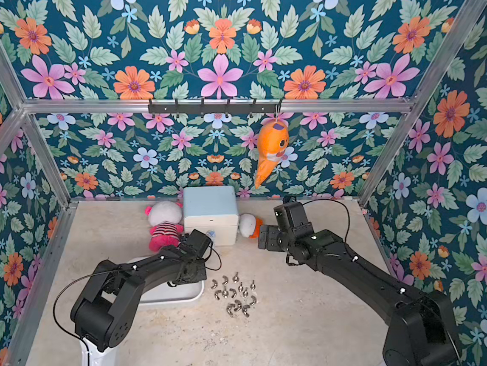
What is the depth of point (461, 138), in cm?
80.4
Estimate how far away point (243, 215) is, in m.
1.114
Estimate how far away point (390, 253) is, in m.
1.103
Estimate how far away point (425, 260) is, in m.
0.939
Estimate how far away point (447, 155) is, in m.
0.847
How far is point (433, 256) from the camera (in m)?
0.910
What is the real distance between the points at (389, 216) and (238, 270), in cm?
58.3
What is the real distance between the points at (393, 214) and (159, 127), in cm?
86.1
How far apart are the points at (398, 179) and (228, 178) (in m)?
0.582
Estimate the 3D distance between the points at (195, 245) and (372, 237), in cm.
71.0
